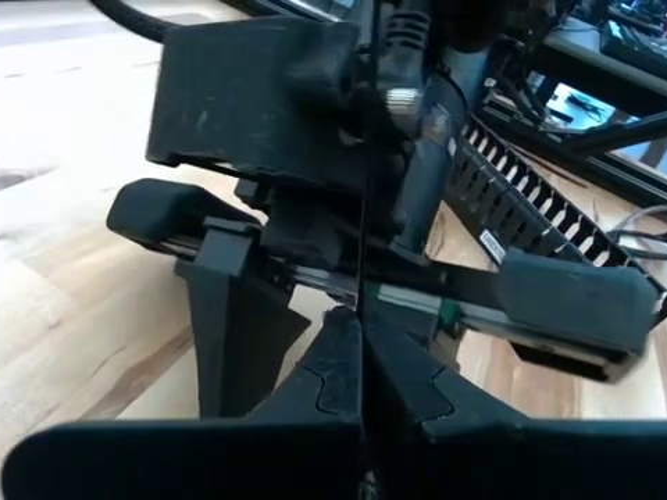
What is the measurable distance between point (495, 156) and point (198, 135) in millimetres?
291

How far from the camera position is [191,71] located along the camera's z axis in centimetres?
11.8

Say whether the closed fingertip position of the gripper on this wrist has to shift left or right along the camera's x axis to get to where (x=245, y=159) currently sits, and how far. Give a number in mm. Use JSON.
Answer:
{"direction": "left", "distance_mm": 28}

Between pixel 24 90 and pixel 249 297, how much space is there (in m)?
0.260

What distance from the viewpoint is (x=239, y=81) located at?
0.112m

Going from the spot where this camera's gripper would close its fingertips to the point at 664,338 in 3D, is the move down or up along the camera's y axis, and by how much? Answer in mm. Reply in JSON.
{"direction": "down", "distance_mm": 41}

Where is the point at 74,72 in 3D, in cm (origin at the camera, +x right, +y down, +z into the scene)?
(-20.0, -13.6, 33.8)

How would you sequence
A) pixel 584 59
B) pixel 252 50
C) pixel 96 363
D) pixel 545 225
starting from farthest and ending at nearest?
1. pixel 584 59
2. pixel 545 225
3. pixel 96 363
4. pixel 252 50

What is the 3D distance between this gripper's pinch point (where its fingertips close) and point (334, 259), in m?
0.038

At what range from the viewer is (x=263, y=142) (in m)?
0.110

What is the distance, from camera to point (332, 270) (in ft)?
0.478

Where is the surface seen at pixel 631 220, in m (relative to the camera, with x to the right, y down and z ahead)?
(0.286, -0.029, 0.438)

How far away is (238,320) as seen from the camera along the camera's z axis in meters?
0.154

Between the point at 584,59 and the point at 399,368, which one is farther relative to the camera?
the point at 584,59

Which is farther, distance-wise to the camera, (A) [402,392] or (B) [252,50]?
(B) [252,50]

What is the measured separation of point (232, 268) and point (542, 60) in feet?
2.547

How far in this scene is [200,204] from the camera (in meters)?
0.175

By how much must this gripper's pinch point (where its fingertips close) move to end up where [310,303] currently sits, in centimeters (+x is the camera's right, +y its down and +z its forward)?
(-1.9, 0.8, 12.8)

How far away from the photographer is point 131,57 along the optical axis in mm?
389

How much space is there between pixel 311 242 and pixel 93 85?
28.6 centimetres

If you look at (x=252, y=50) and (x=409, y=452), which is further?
(x=252, y=50)

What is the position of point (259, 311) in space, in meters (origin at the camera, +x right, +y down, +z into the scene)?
(-0.027, 0.023, 0.164)

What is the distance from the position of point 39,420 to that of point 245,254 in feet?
0.303

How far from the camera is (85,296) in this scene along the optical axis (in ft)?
0.639

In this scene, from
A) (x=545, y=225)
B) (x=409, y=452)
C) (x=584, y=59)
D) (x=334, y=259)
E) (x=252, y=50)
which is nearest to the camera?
(x=409, y=452)

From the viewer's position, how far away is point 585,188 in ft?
1.551

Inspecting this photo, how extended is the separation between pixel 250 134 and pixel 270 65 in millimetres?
17
